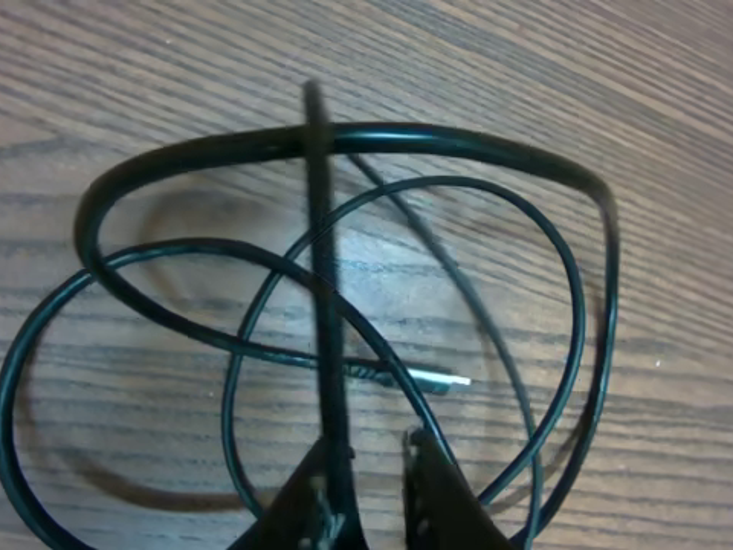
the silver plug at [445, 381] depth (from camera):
0.183 meters
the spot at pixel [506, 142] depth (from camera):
0.185 meters
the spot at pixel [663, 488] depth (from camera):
0.205 meters
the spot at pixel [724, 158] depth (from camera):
0.215 meters
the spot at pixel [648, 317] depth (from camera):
0.204 meters
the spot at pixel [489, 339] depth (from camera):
0.188 meters
